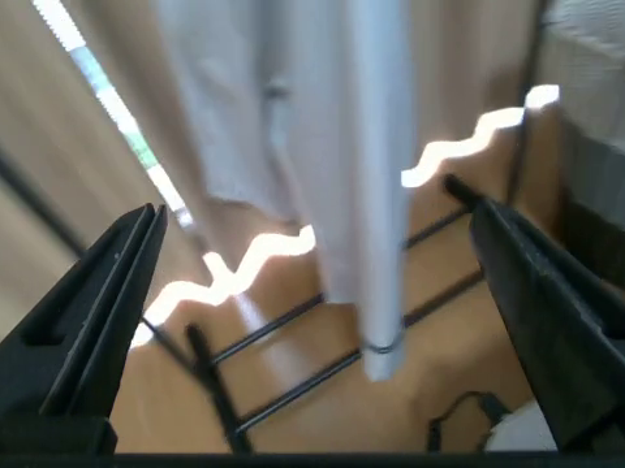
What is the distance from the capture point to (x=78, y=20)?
0.515 metres

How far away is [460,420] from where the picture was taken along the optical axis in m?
0.731

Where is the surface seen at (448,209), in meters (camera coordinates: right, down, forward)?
(0.312, -0.056, 0.991)

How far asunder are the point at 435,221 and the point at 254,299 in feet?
1.463

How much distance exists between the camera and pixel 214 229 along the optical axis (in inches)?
32.66

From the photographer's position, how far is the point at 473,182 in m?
1.014

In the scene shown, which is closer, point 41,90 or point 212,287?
point 41,90

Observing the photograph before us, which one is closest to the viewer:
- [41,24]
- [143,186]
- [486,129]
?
[41,24]

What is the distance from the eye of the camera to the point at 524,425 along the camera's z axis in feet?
1.714

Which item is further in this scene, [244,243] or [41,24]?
[244,243]

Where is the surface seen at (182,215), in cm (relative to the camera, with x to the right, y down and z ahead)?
(-23.8, -3.5, 76.4)

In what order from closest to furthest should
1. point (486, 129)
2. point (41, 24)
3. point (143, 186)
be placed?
point (41, 24) < point (143, 186) < point (486, 129)

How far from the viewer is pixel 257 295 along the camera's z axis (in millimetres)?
941

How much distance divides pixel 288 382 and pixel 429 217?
0.486m

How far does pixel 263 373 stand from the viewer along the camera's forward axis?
2.714 ft

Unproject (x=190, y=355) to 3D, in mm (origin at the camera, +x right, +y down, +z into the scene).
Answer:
(-256, 256, 873)

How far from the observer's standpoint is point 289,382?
0.808 meters

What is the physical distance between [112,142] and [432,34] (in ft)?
1.943

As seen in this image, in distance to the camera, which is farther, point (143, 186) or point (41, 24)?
point (143, 186)

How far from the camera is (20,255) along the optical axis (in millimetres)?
667

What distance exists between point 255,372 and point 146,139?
0.485m

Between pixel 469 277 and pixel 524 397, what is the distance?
24.0cm

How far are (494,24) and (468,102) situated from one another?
15.7 centimetres
